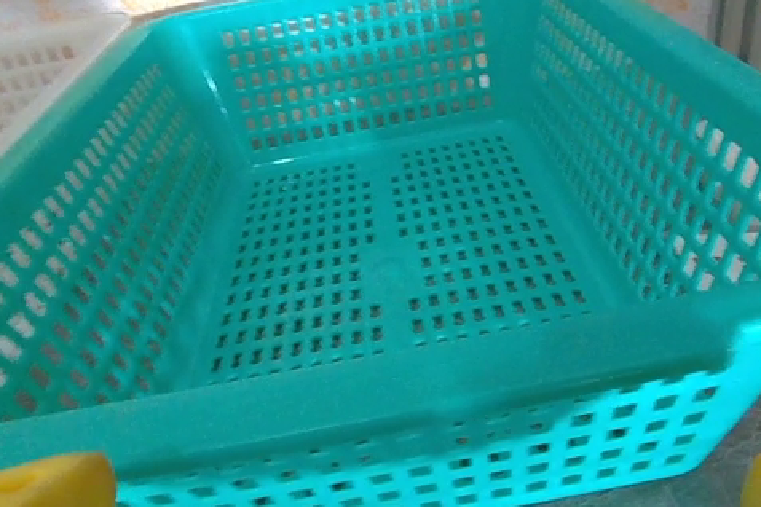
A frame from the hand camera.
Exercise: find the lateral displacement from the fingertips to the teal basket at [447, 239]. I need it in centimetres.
right by 1.0
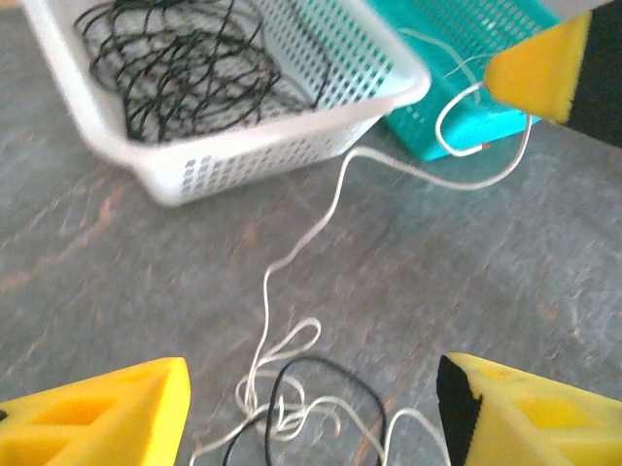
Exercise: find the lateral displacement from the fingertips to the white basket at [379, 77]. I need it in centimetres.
right by 6.0
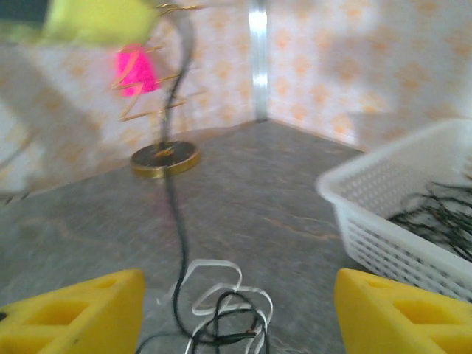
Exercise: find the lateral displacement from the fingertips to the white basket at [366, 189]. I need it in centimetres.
right by 16.4
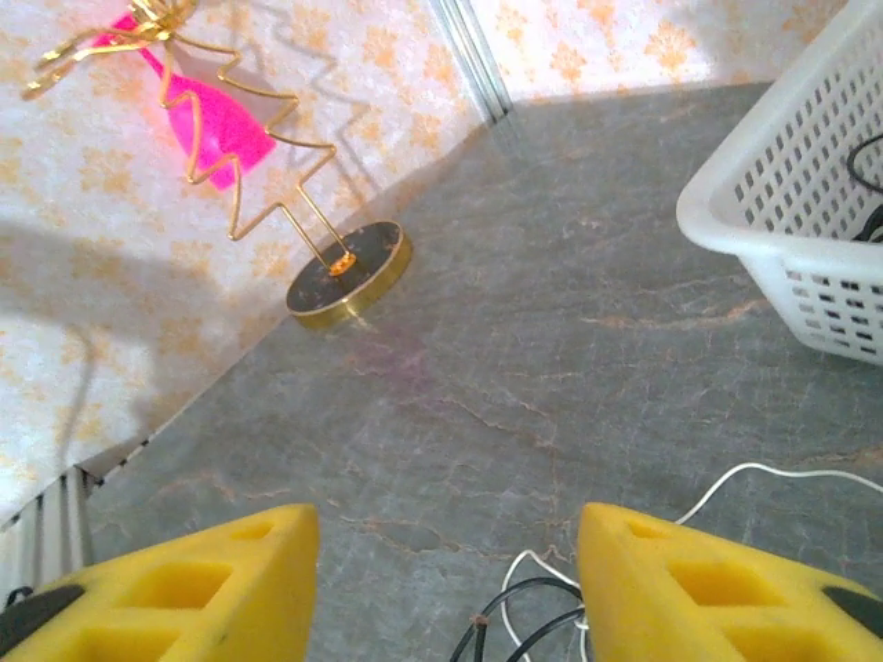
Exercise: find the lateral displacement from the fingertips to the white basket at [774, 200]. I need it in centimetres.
right by 16.7
